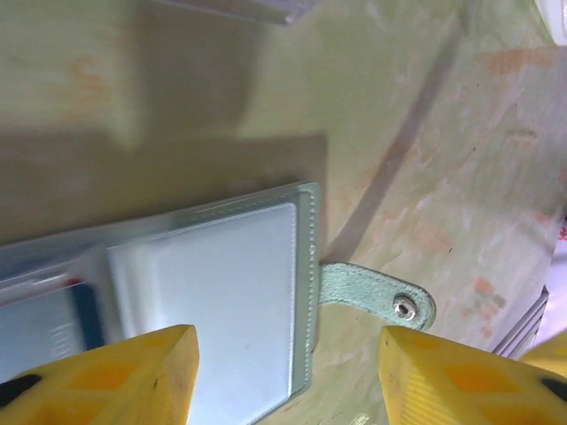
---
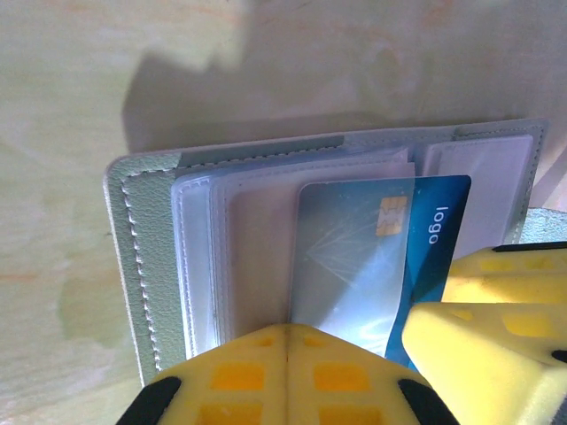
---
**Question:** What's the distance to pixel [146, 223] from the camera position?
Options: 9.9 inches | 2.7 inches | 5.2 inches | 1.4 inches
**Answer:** 2.7 inches

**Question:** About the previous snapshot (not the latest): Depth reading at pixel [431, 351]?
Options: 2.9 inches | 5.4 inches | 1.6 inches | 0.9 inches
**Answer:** 2.9 inches

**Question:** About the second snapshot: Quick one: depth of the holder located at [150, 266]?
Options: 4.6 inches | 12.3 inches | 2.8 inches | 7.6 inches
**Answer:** 2.8 inches

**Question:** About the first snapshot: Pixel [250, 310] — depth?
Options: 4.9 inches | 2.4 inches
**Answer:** 4.9 inches

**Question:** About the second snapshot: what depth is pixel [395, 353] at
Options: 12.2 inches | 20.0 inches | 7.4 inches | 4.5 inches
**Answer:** 4.5 inches

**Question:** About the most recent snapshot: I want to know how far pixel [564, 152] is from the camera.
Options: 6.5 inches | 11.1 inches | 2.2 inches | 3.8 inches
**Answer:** 6.5 inches

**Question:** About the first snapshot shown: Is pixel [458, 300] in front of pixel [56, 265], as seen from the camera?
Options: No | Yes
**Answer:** No

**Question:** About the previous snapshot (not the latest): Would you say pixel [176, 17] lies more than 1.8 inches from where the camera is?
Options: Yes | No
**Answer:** Yes

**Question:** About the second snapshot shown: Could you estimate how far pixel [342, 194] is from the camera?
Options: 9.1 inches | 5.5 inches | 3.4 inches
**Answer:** 3.4 inches

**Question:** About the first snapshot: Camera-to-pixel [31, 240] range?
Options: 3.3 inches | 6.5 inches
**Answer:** 3.3 inches

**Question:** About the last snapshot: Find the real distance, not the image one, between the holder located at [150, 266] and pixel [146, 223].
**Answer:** 0.4 inches

